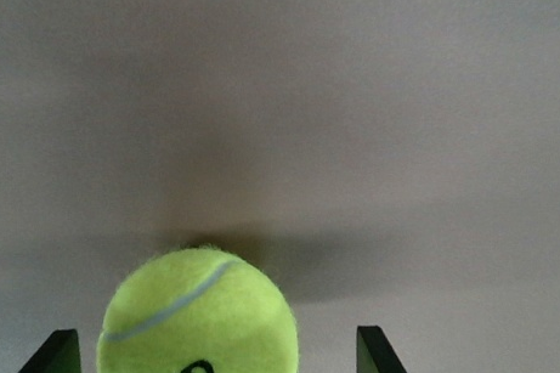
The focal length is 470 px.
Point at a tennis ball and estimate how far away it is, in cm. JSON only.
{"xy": [199, 339], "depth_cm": 13.1}
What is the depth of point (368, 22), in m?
0.146
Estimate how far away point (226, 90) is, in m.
0.155
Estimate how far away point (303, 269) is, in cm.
18.5
